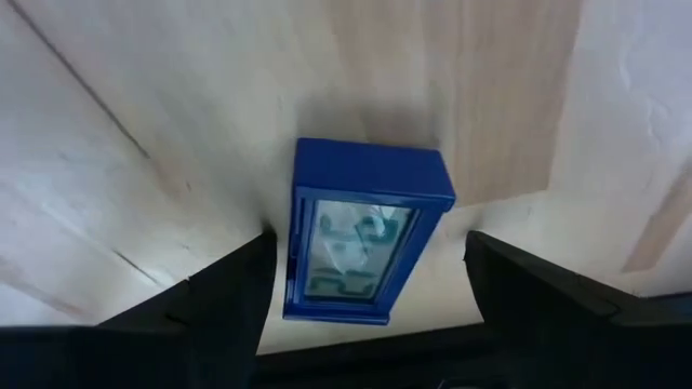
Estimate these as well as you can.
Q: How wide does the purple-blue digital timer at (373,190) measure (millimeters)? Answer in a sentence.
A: A gripper closing on the purple-blue digital timer at (373,190) needs an opening of about 35 millimeters.
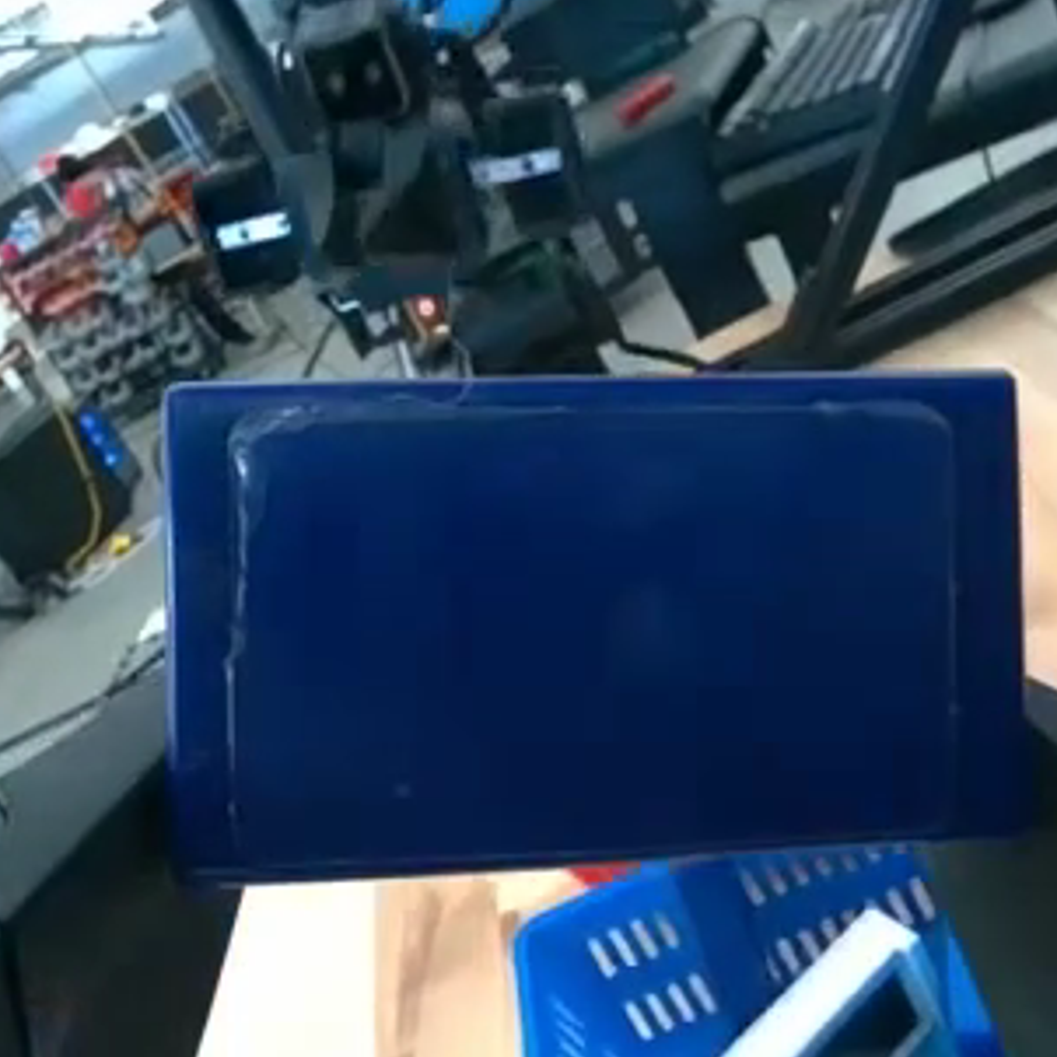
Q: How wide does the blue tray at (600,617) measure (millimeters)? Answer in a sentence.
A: A gripper closing on the blue tray at (600,617) needs an opening of about 33 millimeters.
